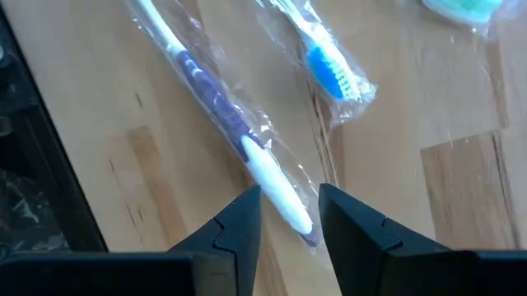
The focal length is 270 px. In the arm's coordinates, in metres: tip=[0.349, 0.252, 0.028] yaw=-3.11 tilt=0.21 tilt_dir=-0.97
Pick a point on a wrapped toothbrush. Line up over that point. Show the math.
Wrapped toothbrush: pixel (223, 116)
Going straight down, the gripper lands at: (296, 173)
Offset right in the picture ≈ -0.035 m
Offset up in the picture ≈ 0.029 m
Picture right, in the arm's axes = (cos(yaw), sin(yaw)) = (cos(-3.11), sin(-3.11)) = (-1.000, -0.032)
Picture up, in the arm's axes = (-sin(yaw), cos(yaw)) = (0.032, -1.000)
Move = offset right × picture right + offset up × picture up = -0.035 × (-1.000, -0.032) + 0.029 × (0.032, -1.000) = (0.036, -0.028) m
Target = tip + move = (0.349, 0.252) + (0.036, -0.028) = (0.385, 0.224) m
Length of the move = √(0.036² + (-0.028)²) = 0.046 m
Already lined up (within 0.02 m)? 0.046 ≥ 0.02, so no
